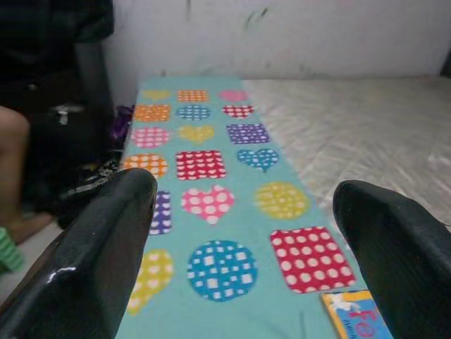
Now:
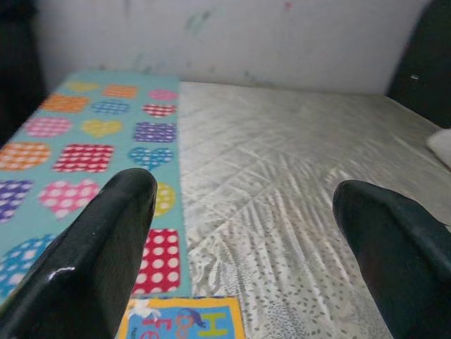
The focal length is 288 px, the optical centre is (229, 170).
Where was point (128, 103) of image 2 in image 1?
[207, 107]
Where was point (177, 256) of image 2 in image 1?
[339, 251]
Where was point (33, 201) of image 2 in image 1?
[181, 210]
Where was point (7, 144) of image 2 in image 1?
[124, 157]
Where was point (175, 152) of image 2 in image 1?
[277, 151]
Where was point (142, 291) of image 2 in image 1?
[328, 287]
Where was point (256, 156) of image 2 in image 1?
[354, 149]
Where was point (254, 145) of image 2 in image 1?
[346, 138]
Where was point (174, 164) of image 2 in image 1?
[284, 164]
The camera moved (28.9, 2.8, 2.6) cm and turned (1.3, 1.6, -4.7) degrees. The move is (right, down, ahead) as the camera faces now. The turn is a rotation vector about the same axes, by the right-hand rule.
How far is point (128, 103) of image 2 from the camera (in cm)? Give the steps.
In image 1: (207, 107)
Lens distortion: small
Corrected for the turn = (207, 107) rotated by (-1.3, -1.6, 4.7) degrees = (204, 112)
Disparity in x = 204 - 128 = 76 px
Pixels from centre = 204 - 229 = -25 px
Depth = (focal length × move right - pixels from centre × move ahead) / disparity = (288 × 28.9 - (-25) × 2.6) / 76 = (8323.2 - (-65)) / 76 = 8388.2 / 76 = 110.4 cm
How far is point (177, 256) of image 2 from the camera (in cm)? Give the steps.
In image 1: (339, 251)
Lens distortion: small
Corrected for the turn = (339, 251) rotated by (-1.3, -1.6, 4.7) degrees = (323, 266)
Disparity in x = 323 - 177 = 146 px
Pixels from centre = 323 - 229 = 94 px
Depth = (focal length × move right - pixels from centre × move ahead) / disparity = (288 × 28.9 - 94 × 2.6) / 146 = (8323.2 - 244.4) / 146 = 8078.8 / 146 = 55.3 cm
